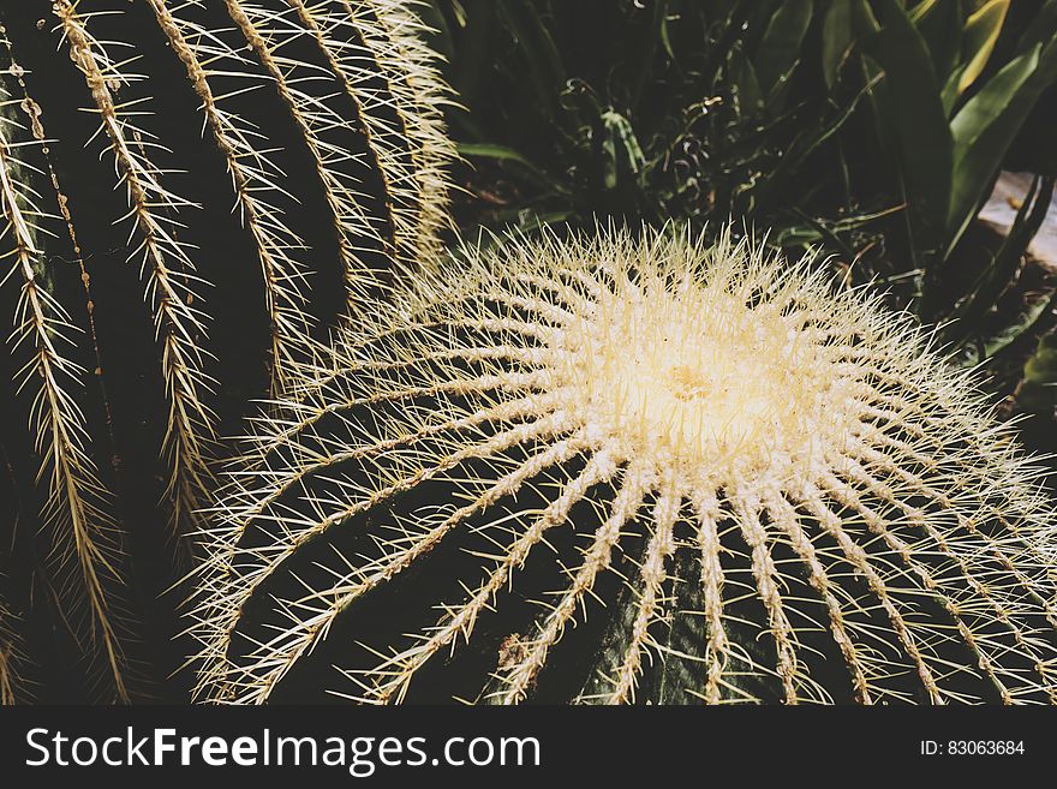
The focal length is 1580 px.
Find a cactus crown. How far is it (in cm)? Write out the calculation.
Location: (634, 496)
Edges: (220, 508), (1043, 496)
Size in the image = sqrt((1043 - 220)^2 + (508 - 496)^2) = 823 px
Actual size: about 39.0 cm
Distance = focal length * actual size / size in the image = 1580 * 39.0 / 823 = 74.9 cm
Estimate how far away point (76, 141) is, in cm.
75.2
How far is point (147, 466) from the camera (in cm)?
81.3
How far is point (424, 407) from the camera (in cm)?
77.8
